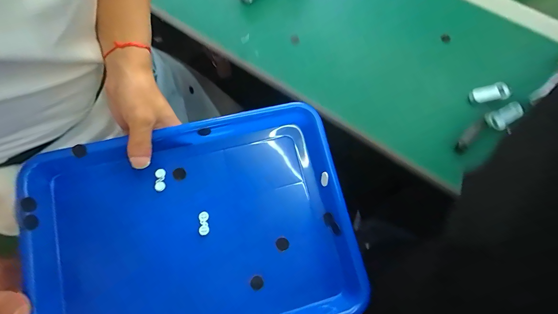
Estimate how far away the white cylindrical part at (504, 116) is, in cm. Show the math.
Edges: (488, 125), (523, 108)
True span ≈ 5.3 cm
Span in the image = √((523 - 488)² + (125 - 108)²) = 39 px
Focal length ≈ 270 px
Depth = focal length × true span / span in the image = 270 × 5.3 / 39 = 36.7 cm
